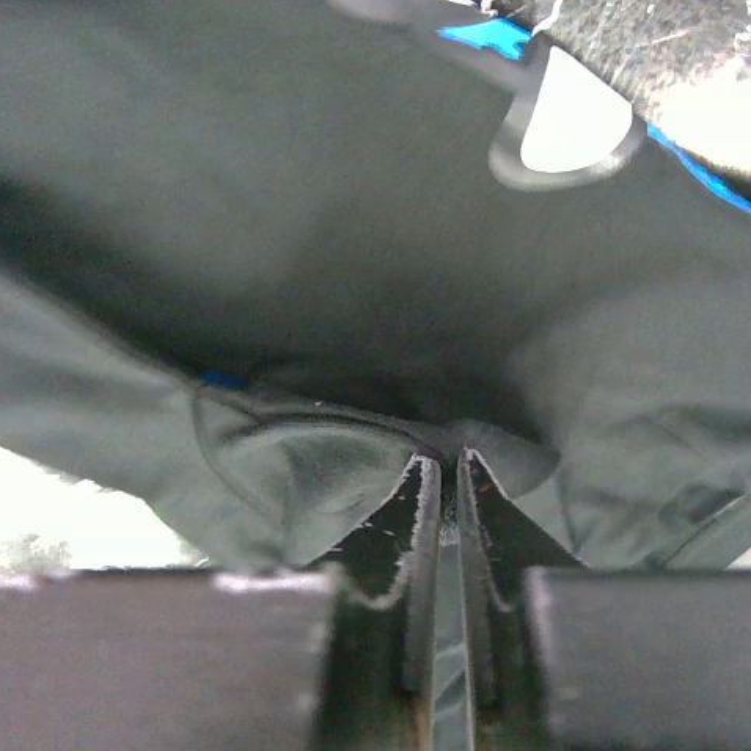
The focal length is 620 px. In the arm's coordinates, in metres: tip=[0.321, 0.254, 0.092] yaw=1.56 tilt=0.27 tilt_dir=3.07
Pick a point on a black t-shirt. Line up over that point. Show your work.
Black t-shirt: pixel (418, 264)
Spot straight below the gripper: (446, 299)
Gap right in the image ≈ -0.009 m
Gap up in the image ≈ 0.014 m
Image right, in the arm's axes = (cos(yaw), sin(yaw)) = (cos(1.56), sin(1.56)) = (0.011, 1.000)
Image up, in the arm's axes = (-sin(yaw), cos(yaw)) = (-1.000, 0.011)
Move = gap right · image right + gap up · image up = -0.009 · (0.011, 1.000) + 0.014 · (-1.000, 0.011) = (-0.014, -0.009) m
Goal = tip + move = (0.321, 0.254) + (-0.014, -0.009) = (0.307, 0.245) m
Length of the move = √((-0.014)² + (-0.009)²) = 0.017 m
Lined up before moving (within 0.02 m)? 0.017 < 0.02, so yes
